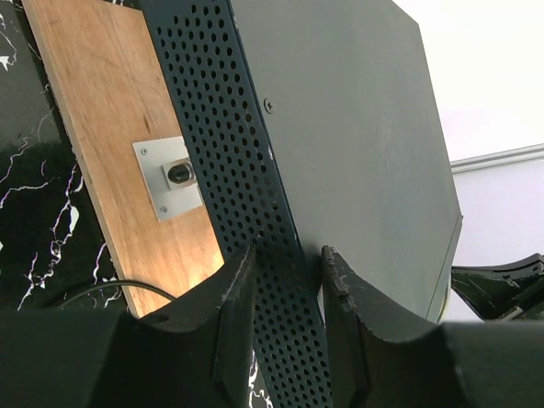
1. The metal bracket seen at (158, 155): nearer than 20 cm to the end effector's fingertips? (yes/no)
no
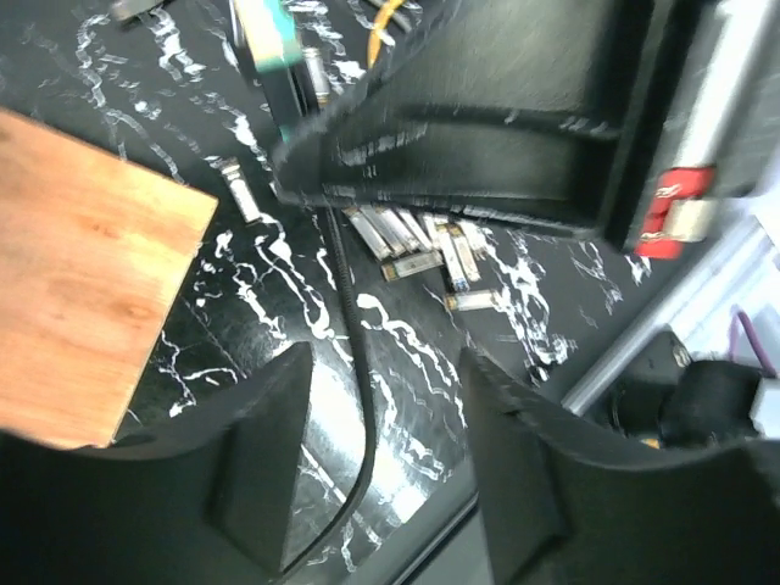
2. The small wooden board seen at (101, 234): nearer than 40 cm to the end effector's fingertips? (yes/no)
yes
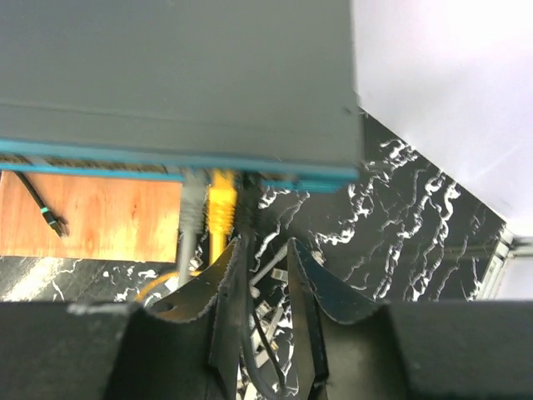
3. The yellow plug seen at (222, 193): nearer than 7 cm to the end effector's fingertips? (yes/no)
yes
